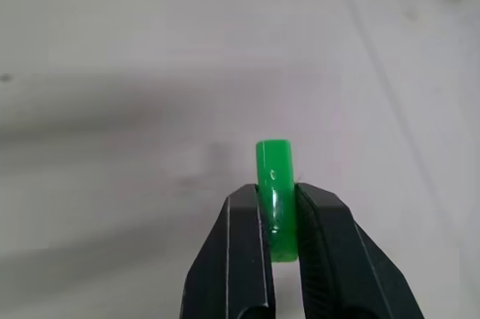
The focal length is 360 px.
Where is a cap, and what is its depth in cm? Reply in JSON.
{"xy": [277, 176], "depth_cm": 9.6}
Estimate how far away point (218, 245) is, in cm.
7.0
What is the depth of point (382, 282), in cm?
6.3
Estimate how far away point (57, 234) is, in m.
0.112
